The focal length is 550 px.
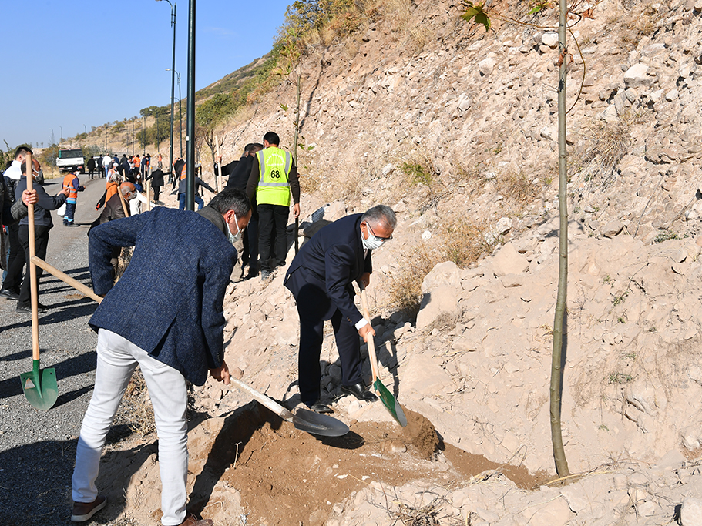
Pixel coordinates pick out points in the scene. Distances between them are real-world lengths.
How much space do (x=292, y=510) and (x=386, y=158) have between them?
23.6 feet

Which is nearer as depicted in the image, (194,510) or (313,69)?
(194,510)

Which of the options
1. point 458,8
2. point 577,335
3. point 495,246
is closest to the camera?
point 577,335

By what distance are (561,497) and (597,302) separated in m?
1.96

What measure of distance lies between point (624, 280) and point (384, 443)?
2.34 metres

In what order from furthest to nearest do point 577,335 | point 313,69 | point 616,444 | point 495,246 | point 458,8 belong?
point 313,69
point 458,8
point 495,246
point 577,335
point 616,444

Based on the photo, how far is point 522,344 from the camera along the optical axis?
14.5 ft

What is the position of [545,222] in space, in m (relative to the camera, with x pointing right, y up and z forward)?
(2.02, 0.42, 5.64)

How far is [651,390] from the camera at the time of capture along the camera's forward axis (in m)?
3.62

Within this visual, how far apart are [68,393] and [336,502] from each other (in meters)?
2.82

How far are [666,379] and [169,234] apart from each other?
3.29 m

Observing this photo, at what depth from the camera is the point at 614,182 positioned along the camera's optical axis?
548 centimetres

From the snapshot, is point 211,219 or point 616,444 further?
point 616,444

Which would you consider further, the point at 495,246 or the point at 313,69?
the point at 313,69

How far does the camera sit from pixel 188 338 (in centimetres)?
281

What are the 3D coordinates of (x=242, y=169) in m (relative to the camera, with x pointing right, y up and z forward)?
(-1.49, 1.28, 7.53)

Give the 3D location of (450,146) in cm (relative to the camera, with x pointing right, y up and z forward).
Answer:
(155, 181, 847)

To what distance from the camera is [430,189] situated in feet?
25.5

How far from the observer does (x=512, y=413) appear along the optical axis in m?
4.06

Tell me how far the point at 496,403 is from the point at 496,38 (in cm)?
721

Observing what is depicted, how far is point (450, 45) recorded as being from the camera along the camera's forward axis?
405 inches

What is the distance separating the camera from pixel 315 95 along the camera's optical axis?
1432 centimetres

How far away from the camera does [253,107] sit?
20.0m
